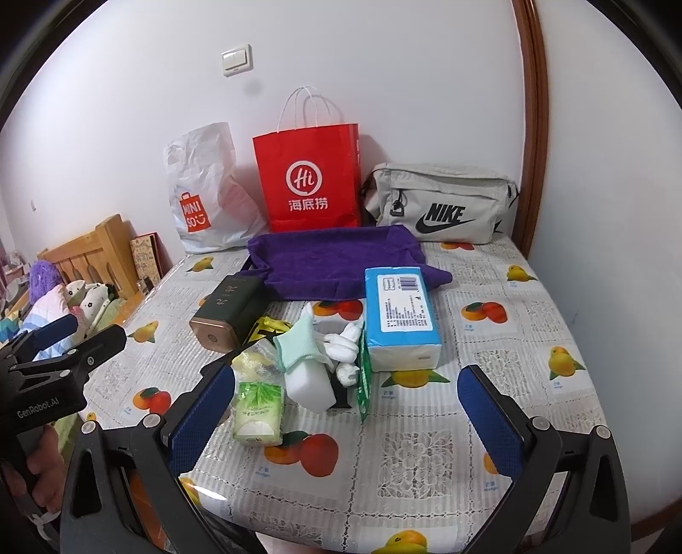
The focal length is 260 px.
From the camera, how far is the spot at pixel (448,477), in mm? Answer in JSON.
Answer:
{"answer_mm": 206}
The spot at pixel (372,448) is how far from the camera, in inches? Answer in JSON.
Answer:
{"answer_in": 9.7}
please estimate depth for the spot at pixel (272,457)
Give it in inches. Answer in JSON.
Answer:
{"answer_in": 9.5}
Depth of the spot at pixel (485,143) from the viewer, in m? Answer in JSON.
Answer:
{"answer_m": 0.562}
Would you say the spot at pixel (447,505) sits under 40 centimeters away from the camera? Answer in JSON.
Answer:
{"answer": true}
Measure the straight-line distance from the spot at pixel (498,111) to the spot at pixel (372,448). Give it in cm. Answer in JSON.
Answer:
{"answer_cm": 79.9}
